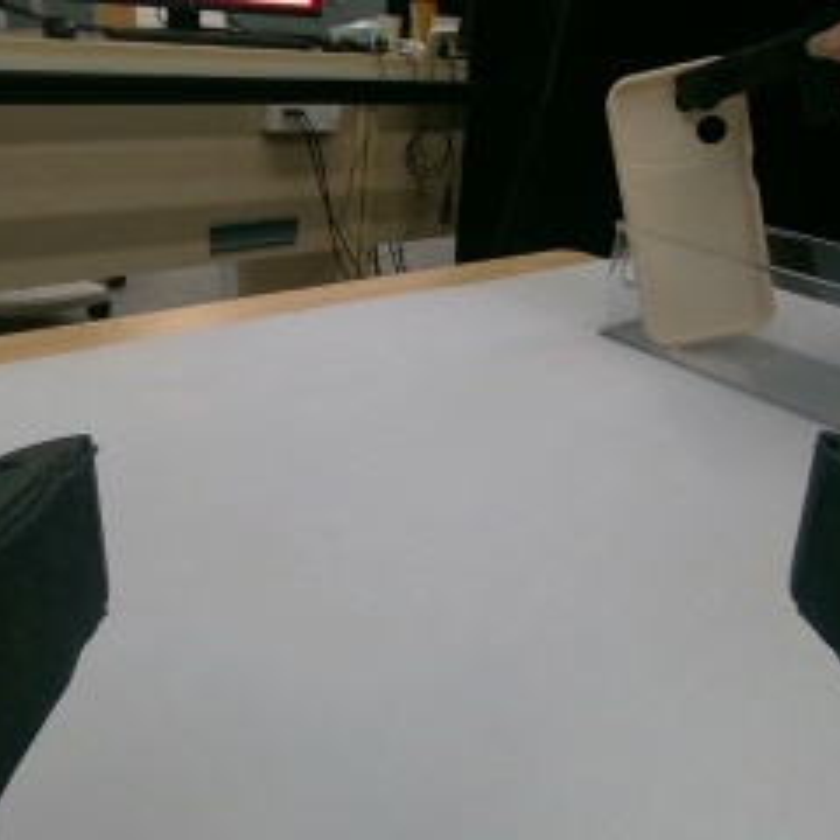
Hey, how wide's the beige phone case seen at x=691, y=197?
approximately 0.084 metres
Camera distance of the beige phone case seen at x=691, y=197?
approximately 0.484 metres
